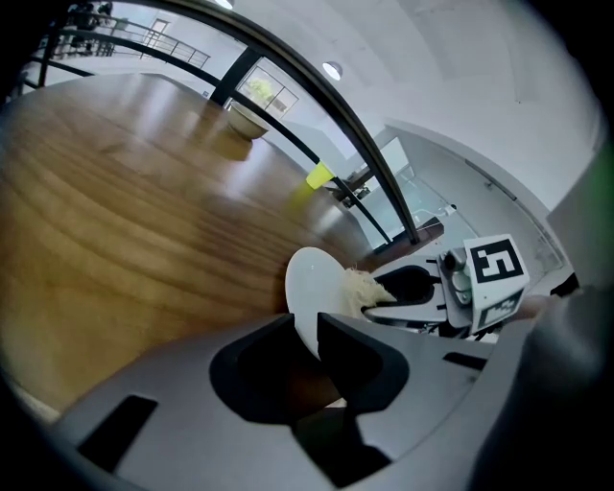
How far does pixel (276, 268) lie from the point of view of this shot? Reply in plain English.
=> Pixel (276, 268) is at a depth of 150 millimetres.
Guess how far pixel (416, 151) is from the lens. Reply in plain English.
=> The distance between the camera and pixel (416, 151) comes out to 2641 millimetres.
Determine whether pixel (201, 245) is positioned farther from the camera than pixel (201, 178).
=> No.
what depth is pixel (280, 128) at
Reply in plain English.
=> The depth at pixel (280, 128) is 458 millimetres.
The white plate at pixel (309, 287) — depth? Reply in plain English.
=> The white plate at pixel (309, 287) lies at roughly 156 millimetres from the camera.
